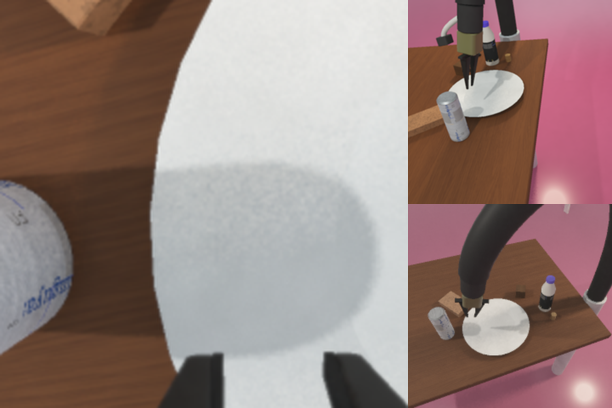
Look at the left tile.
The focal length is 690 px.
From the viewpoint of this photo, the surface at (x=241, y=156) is 20.0 centimetres away.
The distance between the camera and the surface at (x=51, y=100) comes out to 22.4 centimetres.
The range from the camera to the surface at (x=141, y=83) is 21.7 centimetres.
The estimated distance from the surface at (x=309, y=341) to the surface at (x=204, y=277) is 3.8 centimetres.
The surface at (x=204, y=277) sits 20.4 centimetres from the camera.
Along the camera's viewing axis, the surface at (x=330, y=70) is 19.5 centimetres out.
